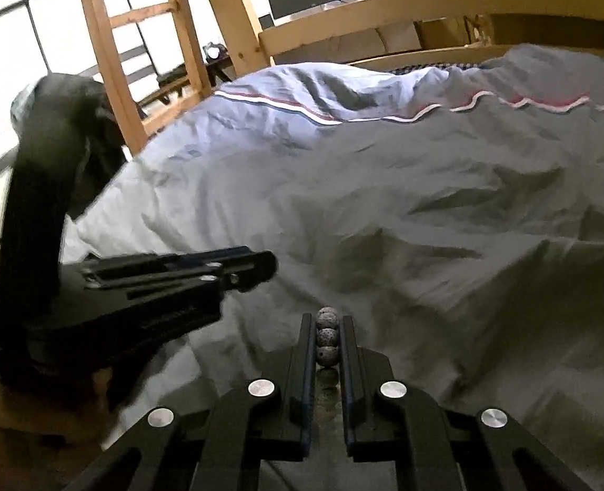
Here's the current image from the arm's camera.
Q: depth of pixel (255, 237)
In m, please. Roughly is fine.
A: I'd say 0.28 metres.
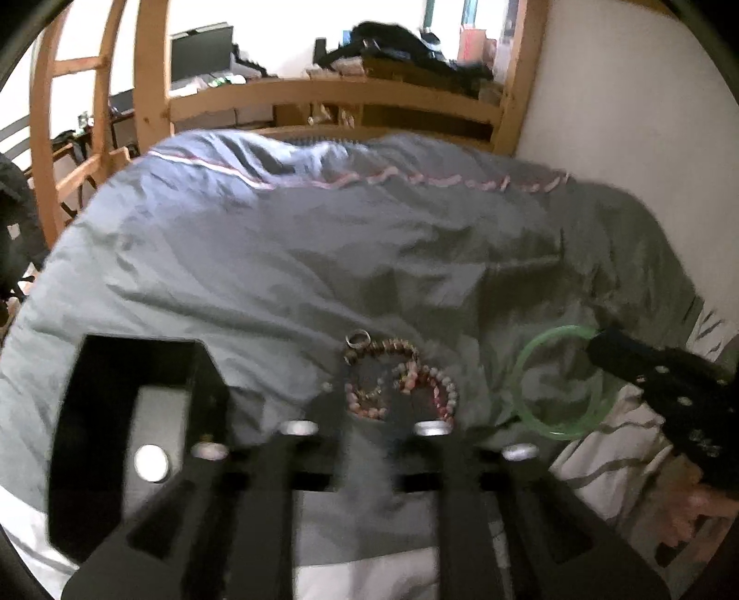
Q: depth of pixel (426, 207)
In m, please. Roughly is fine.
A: I'd say 0.39 metres.
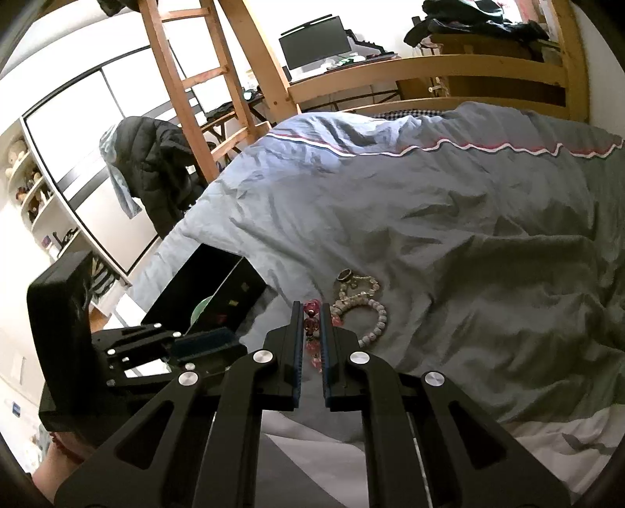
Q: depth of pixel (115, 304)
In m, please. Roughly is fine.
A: I'd say 1.61 metres.
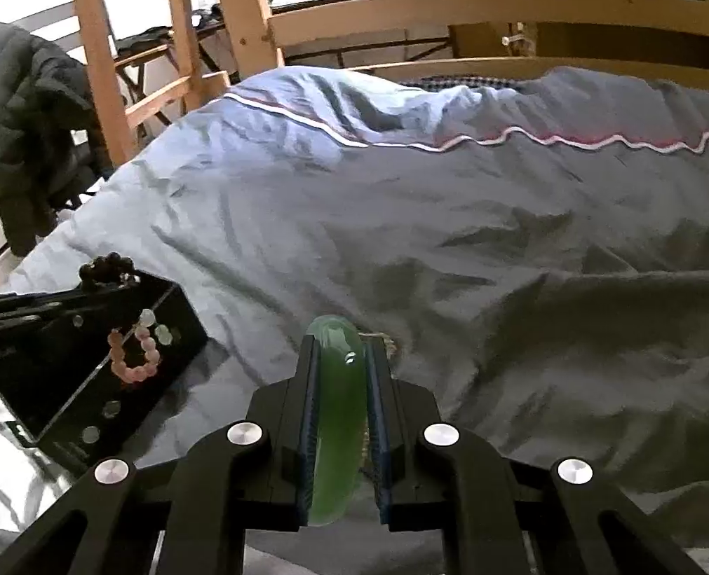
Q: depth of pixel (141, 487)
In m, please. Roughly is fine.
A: I'd say 0.07 metres.
